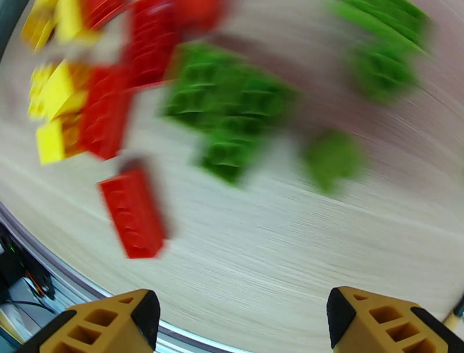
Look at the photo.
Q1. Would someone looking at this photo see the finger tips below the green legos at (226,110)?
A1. Yes.

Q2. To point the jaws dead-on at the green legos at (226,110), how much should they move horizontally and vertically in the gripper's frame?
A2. Left by 0.4 in, up by 2.4 in.

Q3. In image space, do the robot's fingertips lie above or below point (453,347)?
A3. Above.

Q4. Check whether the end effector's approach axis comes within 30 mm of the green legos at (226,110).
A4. no

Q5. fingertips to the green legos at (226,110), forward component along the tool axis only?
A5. Roughly 2.8 in.

